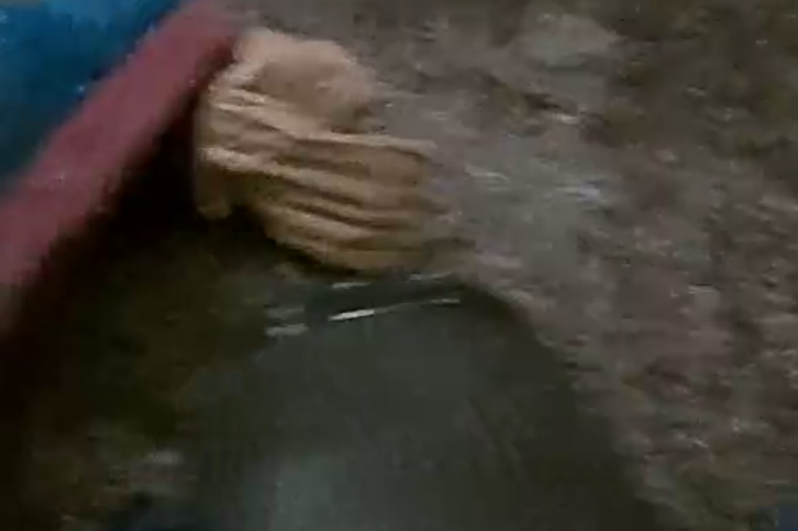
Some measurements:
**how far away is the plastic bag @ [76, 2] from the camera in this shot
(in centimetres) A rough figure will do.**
17 centimetres.

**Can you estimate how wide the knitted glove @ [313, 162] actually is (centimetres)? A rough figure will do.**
5 centimetres.

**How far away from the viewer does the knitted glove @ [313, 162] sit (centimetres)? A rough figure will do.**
17 centimetres.

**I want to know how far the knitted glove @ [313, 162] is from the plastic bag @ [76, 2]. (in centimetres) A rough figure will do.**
7 centimetres.

